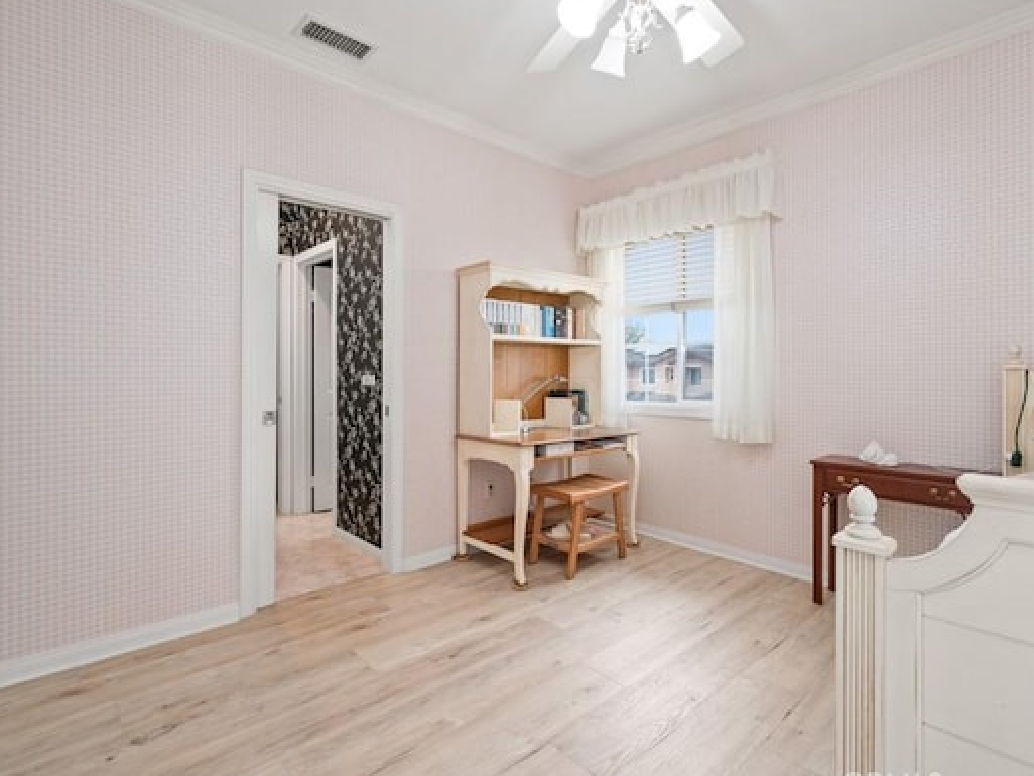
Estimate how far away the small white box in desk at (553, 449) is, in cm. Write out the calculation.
Endpoints: (536, 452), (575, 447)
Real size ≈ 22.6 cm
Size in pixels = √((575 - 536)² + (452 - 447)²) = 39 px
Focal length ≈ 550 px
Distance = focal length · real size / size in pixels = 550 · 22.6 / 39 = 318.7 cm
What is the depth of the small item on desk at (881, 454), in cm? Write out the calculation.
Endpoints: (866, 445), (898, 464)
Real size ≈ 17.9 cm
Size in pixels = √((898 - 866)² + (464 - 445)²) = 37 px
Distance = focal length · real size / size in pixels = 550 · 17.9 / 37 = 266.1 cm
